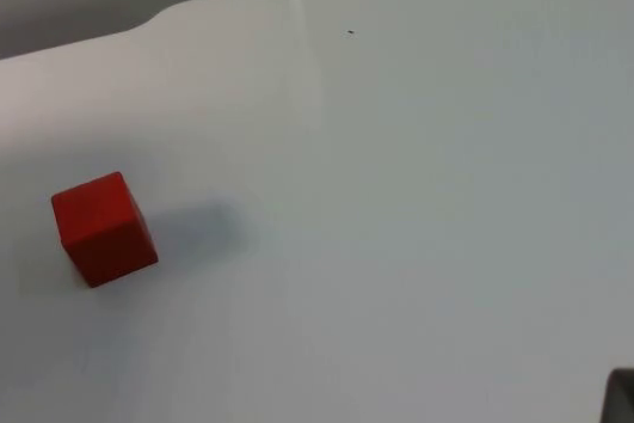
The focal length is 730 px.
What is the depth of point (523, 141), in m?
0.570
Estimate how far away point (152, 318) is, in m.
0.489
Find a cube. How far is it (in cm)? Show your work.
Pixel: (105, 228)
Edges: (83, 184), (121, 277)
Apparent size = sqrt((121 - 83)^2 + (277 - 184)^2) = 100 px
True size ≈ 6.9 cm
Distance from the camera = focal length * true size / apparent size = 730 * 6.9 / 100 = 50.4 cm
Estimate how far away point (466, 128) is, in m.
0.585
